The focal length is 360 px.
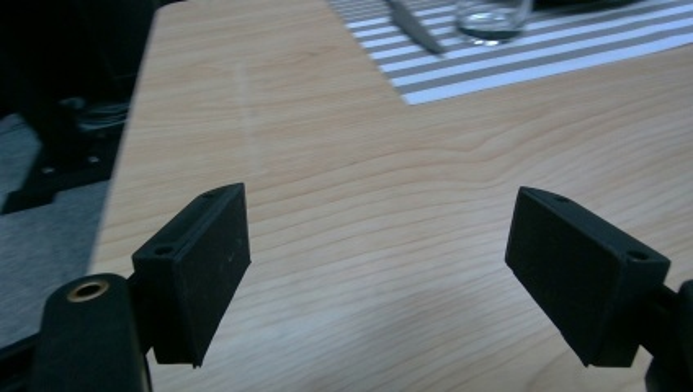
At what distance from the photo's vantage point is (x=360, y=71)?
272 mm

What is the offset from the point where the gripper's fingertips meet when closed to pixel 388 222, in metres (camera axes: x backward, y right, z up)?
(-0.057, 0.010, -0.005)

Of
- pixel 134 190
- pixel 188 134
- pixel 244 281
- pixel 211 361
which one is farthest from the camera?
pixel 188 134

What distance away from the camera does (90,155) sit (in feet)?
3.37

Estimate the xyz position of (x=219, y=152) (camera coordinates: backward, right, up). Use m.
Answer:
(-0.217, -0.078, 0.027)

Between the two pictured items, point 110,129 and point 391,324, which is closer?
point 391,324

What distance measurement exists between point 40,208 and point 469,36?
1.13 m

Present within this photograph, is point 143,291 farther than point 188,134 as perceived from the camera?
No

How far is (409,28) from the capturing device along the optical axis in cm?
30.9

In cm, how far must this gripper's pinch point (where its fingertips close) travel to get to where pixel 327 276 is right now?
5.1

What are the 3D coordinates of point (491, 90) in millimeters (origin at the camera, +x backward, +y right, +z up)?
(-241, 99, 72)

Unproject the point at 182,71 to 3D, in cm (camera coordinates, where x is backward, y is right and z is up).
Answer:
(-29.8, -13.9, 10.6)

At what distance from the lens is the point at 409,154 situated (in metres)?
0.20

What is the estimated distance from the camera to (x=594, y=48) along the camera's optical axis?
0.27 meters

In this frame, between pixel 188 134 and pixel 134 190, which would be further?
pixel 188 134

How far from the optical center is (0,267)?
2.686ft

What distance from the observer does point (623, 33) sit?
0.936 ft

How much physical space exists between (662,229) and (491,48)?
0.606 feet

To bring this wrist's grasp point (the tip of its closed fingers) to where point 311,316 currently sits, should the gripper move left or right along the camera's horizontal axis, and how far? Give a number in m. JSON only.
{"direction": "left", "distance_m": 0.024}

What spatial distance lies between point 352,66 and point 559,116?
0.15m

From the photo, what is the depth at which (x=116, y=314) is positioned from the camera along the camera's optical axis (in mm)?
57

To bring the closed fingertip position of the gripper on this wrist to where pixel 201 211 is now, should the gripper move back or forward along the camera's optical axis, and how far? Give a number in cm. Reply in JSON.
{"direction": "back", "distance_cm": 3.1}

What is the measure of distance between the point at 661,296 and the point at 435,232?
10.0 centimetres

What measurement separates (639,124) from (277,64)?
0.25 meters

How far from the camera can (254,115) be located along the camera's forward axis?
243 mm

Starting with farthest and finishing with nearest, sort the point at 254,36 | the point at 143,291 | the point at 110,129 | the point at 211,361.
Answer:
the point at 110,129, the point at 254,36, the point at 211,361, the point at 143,291

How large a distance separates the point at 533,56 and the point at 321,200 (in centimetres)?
20.9
